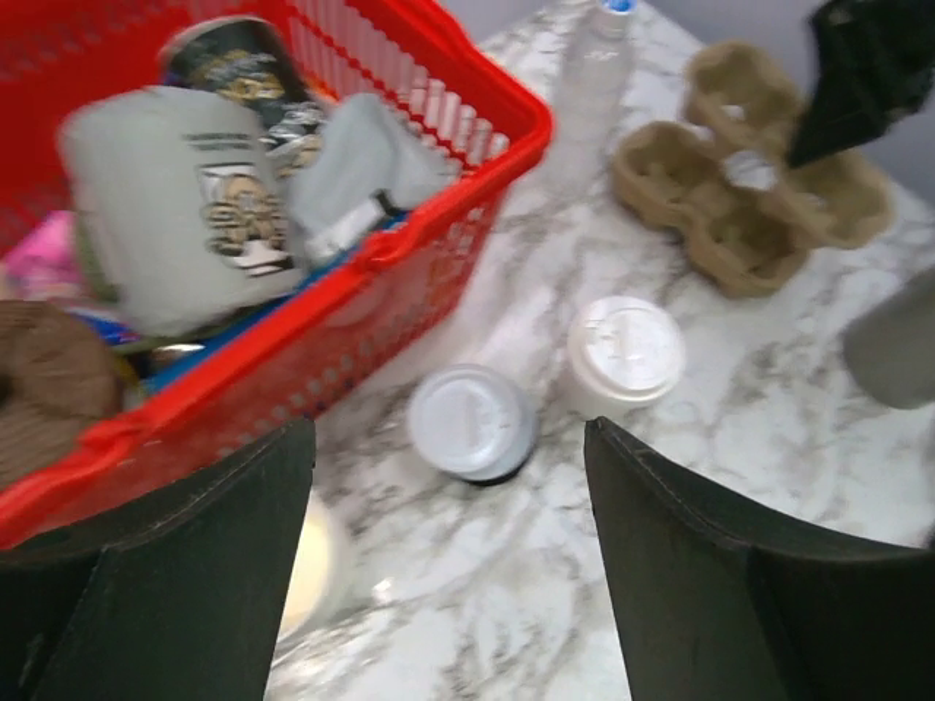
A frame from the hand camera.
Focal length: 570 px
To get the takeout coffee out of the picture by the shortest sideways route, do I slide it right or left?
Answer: right
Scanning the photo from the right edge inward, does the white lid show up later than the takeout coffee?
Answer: yes
